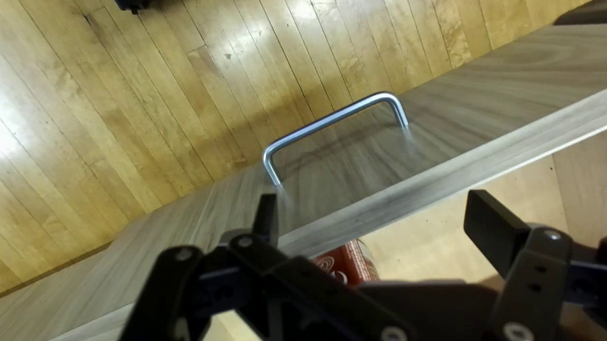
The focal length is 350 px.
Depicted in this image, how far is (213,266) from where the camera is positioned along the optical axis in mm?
113

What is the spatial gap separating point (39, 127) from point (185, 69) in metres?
0.43

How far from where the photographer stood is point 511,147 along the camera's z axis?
17.5cm

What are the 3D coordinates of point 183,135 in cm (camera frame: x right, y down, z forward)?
(-33.4, -9.8, 98.0)

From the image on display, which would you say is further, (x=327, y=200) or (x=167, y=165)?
(x=167, y=165)

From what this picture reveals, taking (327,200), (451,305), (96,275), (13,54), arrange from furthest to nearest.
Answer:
(13,54) → (96,275) → (327,200) → (451,305)

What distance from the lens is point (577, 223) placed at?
1.013 feet

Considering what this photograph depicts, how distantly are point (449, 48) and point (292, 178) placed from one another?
2.906ft

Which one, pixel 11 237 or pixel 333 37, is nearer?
pixel 333 37

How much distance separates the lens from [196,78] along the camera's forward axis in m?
0.93

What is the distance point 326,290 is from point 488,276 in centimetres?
31.9

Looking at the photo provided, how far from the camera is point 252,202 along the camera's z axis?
24.6 cm

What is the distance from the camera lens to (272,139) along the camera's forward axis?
1004 mm

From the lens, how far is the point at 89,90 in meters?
0.92

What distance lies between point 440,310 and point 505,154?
11.8 cm

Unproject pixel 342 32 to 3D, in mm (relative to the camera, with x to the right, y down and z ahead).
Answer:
(101, -361, 919)

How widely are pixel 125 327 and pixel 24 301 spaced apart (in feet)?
3.50

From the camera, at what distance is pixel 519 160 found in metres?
0.18

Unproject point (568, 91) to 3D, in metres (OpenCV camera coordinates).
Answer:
(0.141, -0.042, 0.187)

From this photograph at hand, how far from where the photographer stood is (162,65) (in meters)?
0.91

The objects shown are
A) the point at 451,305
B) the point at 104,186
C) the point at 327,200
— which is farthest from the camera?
the point at 104,186

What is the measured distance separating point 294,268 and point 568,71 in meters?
0.22

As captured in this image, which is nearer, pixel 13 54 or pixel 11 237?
pixel 13 54
